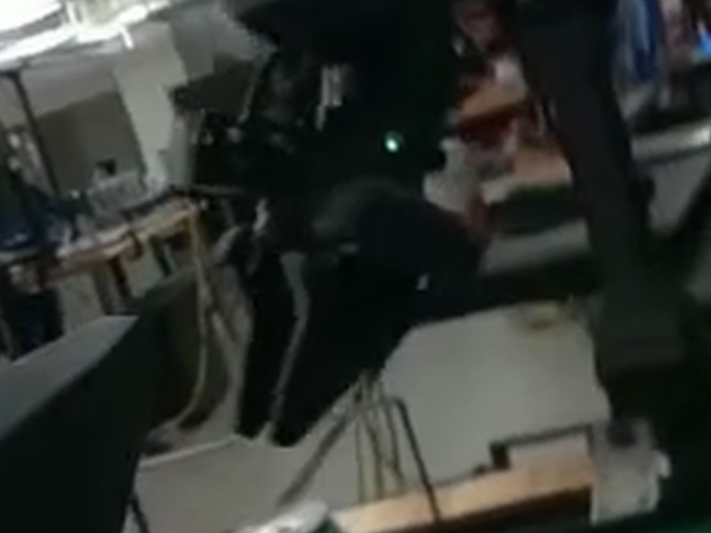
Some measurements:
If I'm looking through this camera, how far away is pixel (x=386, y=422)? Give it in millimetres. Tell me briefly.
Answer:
From the viewpoint of this photo, pixel (x=386, y=422) is 1430 mm away.
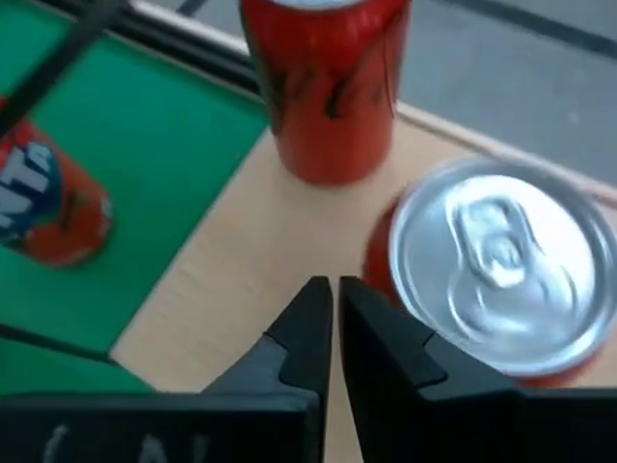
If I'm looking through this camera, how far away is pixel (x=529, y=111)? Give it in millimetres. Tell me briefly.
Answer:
From the viewpoint of this photo, pixel (x=529, y=111) is 1247 mm away.
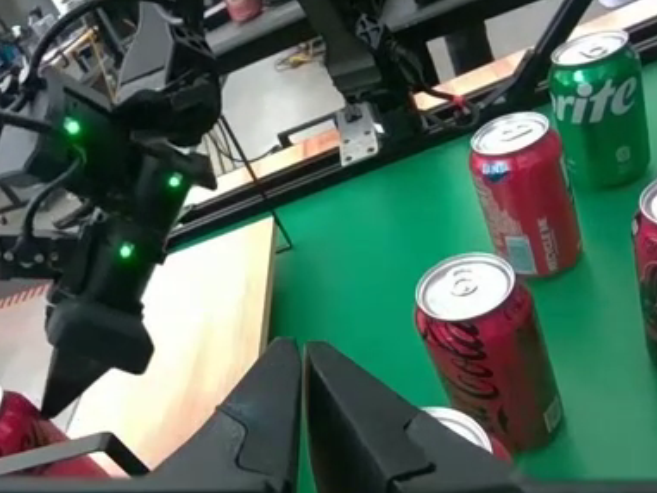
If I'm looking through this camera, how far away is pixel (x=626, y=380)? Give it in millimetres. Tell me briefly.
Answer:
From the viewpoint of this photo, pixel (x=626, y=380) is 384 mm away.
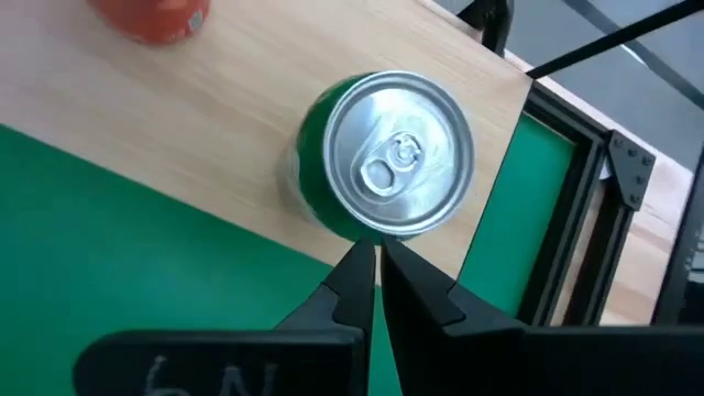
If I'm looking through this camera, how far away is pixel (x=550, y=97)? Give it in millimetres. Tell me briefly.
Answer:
From the viewpoint of this photo, pixel (x=550, y=97) is 326 mm away.
